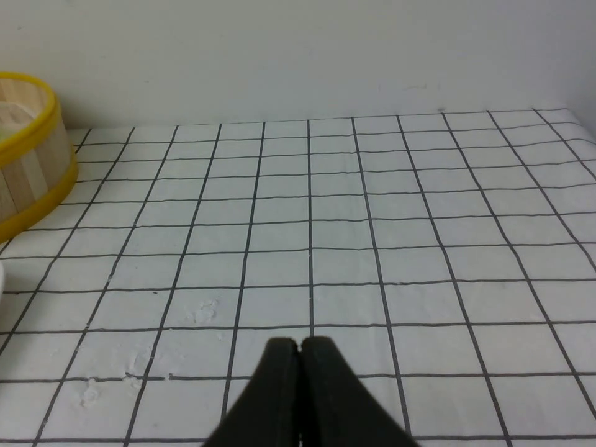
how far away is the spot at pixel [58, 223] from the camera in this shot 45.7 centimetres
What distance is the spot at pixel [202, 346] from the camera at? 33.5 centimetres
From where this photo was taken, how far away is the spot at pixel [113, 227]? 45.0 centimetres
The spot at pixel [124, 241] to the spot at pixel [317, 184], how far? 17.0 centimetres
Depth-wise, which is further back, the spot at pixel [540, 423] or the spot at pixel [124, 241]? the spot at pixel [124, 241]
Tell me how far into the scene the spot at pixel [317, 184] sits, measured from the camera. 49.2 centimetres
depth of the spot at pixel [151, 403] 30.2 centimetres
